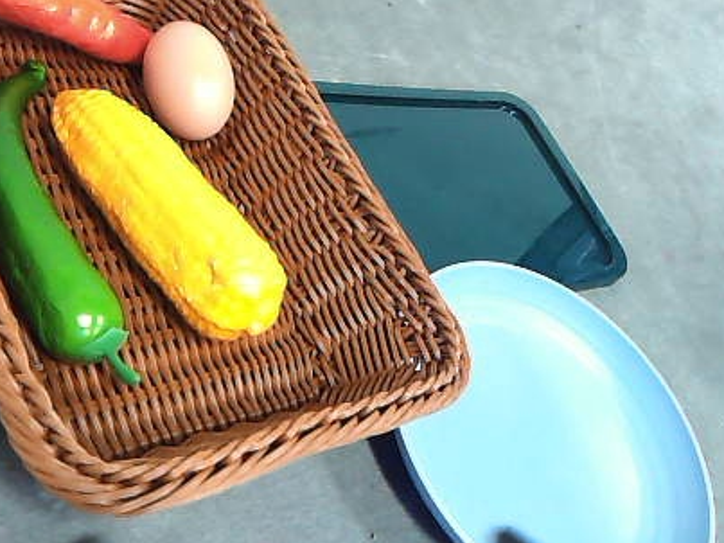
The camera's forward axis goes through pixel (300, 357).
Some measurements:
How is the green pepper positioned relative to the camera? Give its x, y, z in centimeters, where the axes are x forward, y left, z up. (30.4, 9.7, 4.1)
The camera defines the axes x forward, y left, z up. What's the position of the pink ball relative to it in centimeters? (38.4, 5.2, 13.2)
